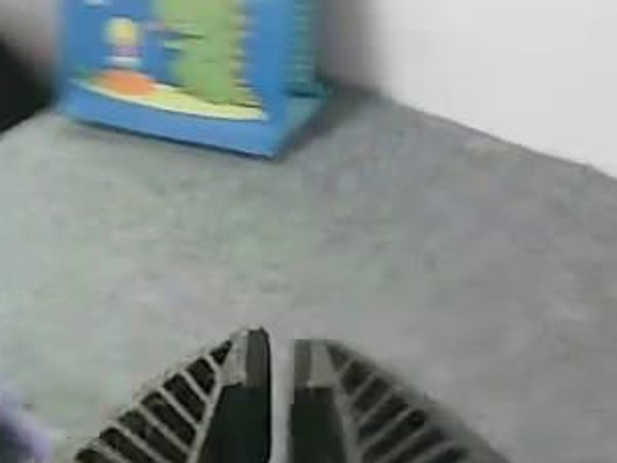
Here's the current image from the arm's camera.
Prompt: For this photo, is the point at 153,130 or the point at 400,265 closer to the camera?
Response: The point at 400,265

Prompt: For this photo, is the point at 37,47 or the point at 362,82 closer to the camera?
Response: The point at 362,82

Prompt: For this photo, is the point at 587,218 or the point at 153,47 closer to the camera?
Response: The point at 587,218

Prompt: Find the depth of the point at 484,185. I need it in mm.
Response: Around 545mm

Prompt: How far is the point at 587,218 away from the point at 153,130? I need it in mm.
Response: Around 301mm

